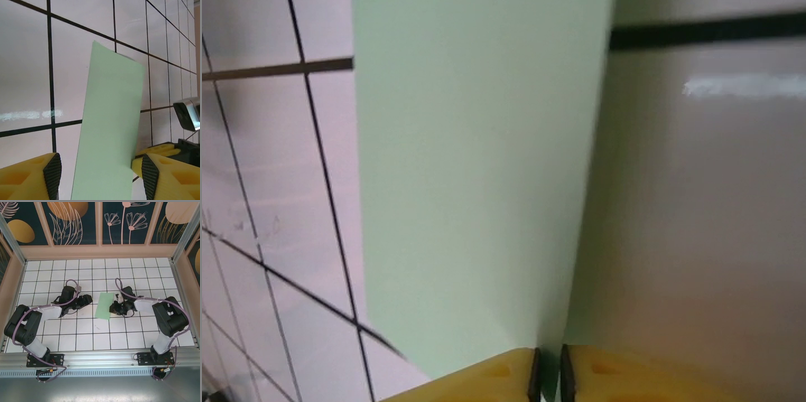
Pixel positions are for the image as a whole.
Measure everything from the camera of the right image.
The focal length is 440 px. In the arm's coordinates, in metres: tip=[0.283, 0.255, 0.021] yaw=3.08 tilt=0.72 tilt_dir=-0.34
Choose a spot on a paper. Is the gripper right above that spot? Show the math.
Paper: pixel (476, 135)
Spot straight below the gripper: (580, 347)
Gap right in the picture ~ -0.029 m
Gap up in the picture ~ 0.046 m
Picture right, in the arm's axes = (cos(yaw), sin(yaw)) = (cos(3.08), sin(3.08)) = (-0.998, 0.062)
Picture up, in the arm's axes = (-sin(yaw), cos(yaw)) = (-0.062, -0.998)
Move = gap right * picture right + gap up * picture up = -0.029 * (-0.998, 0.062) + 0.046 * (-0.062, -0.998) = (0.026, -0.048) m
Goal = tip + move = (0.283, 0.255) + (0.026, -0.048) = (0.309, 0.207) m
Length of the move = sqrt(0.026**2 + (-0.048)**2) = 0.055 m
Lined up (within 0.02 m)? 0.055 >= 0.02, so no
